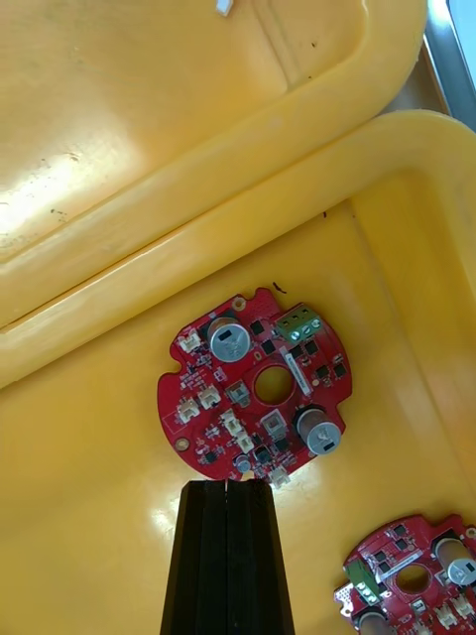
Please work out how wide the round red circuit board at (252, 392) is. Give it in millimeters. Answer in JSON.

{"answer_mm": 92}

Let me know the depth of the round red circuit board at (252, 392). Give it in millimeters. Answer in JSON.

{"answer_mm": 178}

